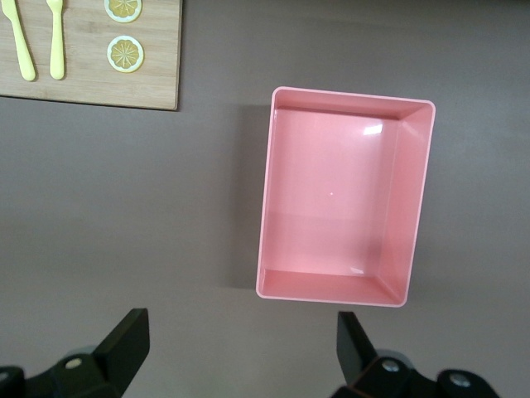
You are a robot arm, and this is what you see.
Verify: width of the bin near x=418, y=200 > 0.5 metres? Format: JSON
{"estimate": false}
What's the depth of the bin near x=418, y=200 in this frame in m? Format: JSON
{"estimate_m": 0.493}
